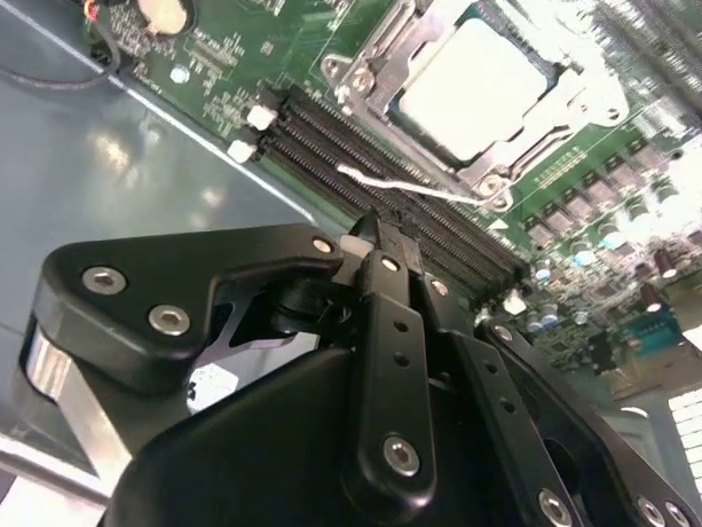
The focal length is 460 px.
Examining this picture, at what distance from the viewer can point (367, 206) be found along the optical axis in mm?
221

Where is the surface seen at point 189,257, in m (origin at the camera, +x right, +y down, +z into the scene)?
(-0.030, -0.001, 0.084)

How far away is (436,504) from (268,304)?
0.058 meters

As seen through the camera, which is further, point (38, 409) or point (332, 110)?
point (332, 110)

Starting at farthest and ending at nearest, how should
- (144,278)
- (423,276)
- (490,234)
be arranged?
(490,234) → (423,276) → (144,278)

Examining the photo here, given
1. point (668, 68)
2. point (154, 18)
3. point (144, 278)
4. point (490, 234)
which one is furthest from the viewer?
point (490, 234)

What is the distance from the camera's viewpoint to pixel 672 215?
0.620 ft

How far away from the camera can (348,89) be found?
18.1cm

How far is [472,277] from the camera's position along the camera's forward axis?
0.234 metres

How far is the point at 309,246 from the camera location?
107 mm

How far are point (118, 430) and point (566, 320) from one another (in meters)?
0.233

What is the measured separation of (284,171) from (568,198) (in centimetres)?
12.8

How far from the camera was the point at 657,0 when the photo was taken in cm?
14.2

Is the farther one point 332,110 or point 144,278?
point 332,110

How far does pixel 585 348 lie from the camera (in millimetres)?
251

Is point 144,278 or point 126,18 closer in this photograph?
point 144,278

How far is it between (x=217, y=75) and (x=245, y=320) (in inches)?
5.31

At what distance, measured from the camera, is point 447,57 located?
0.531ft

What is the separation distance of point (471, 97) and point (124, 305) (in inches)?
5.72

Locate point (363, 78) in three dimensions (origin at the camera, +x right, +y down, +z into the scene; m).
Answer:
(0.005, -0.072, 0.175)

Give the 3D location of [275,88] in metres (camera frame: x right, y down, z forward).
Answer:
(-0.030, -0.070, 0.181)

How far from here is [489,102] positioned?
6.64 inches

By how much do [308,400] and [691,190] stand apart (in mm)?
188
